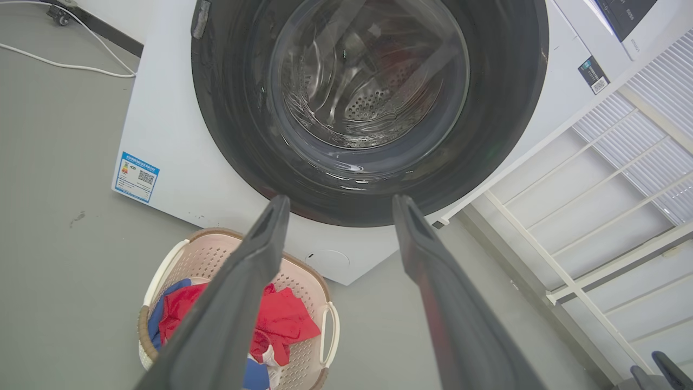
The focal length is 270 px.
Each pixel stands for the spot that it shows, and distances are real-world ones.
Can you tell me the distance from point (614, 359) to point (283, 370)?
2258mm

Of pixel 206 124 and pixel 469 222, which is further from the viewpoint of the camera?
pixel 469 222

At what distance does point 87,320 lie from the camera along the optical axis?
40.3 cm

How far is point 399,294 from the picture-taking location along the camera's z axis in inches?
35.96

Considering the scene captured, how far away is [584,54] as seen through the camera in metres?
0.381

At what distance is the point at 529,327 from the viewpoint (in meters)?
1.389

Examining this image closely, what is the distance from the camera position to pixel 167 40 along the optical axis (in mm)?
367

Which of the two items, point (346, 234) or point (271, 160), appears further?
point (346, 234)

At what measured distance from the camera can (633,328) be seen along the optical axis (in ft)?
4.894

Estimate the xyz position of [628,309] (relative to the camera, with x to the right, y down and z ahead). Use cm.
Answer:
(172.2, 74.1, 150.5)

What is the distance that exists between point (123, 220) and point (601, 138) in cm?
214.3

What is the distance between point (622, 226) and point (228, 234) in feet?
6.984

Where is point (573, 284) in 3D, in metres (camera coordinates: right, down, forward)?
(1.504, 0.638, 1.683)

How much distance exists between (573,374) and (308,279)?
1.764 metres

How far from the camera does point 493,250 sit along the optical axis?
5.617ft

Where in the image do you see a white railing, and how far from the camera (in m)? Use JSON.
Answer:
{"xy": [593, 233], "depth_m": 1.539}

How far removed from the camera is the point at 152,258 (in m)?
0.520

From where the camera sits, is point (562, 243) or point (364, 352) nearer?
point (364, 352)
